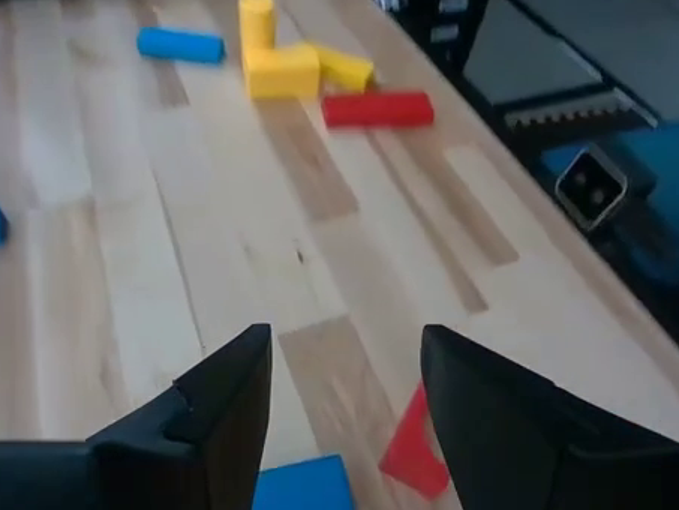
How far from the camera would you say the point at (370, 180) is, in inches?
The depth is 14.5 inches.
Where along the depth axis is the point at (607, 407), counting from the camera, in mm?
About 283 millimetres.
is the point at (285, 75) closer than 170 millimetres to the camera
no
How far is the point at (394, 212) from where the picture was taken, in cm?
I'd estimate 35.3 centimetres.
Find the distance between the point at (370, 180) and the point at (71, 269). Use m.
It's about 0.216 metres.
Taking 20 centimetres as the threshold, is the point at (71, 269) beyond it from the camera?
yes
